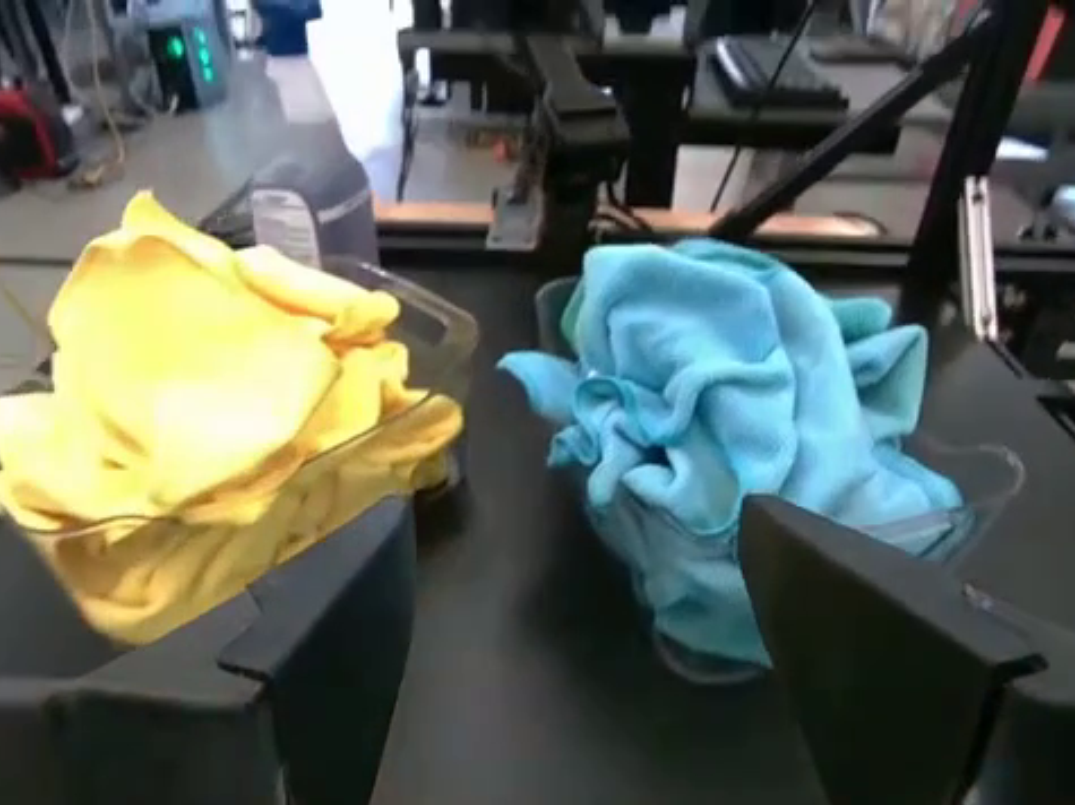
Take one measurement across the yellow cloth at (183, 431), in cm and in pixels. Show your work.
True span ≈ 20.9 cm
Edge pixels: (46, 556), (348, 283)
Apparent span = √((348 − 46)² + (556 − 283)²) = 407 px
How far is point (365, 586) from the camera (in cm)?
8.1
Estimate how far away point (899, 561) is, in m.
0.079
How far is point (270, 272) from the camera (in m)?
0.394
